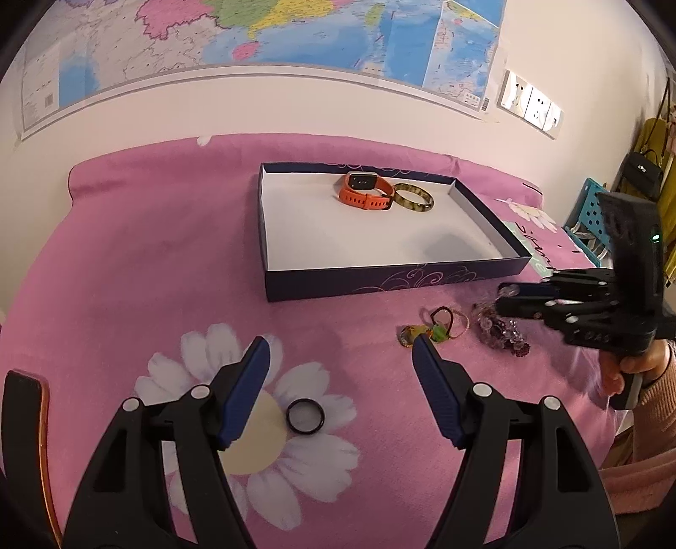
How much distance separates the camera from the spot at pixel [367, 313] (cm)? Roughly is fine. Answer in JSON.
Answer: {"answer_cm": 20}
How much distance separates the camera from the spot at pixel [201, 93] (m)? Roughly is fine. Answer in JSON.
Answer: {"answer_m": 0.27}
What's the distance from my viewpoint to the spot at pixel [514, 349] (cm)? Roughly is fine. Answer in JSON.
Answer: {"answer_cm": 19}
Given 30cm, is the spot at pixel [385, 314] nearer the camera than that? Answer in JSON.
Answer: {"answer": true}
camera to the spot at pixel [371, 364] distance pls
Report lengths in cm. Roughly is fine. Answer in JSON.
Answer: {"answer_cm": 17}
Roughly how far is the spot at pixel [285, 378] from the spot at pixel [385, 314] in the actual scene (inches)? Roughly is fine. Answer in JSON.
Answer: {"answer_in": 4}
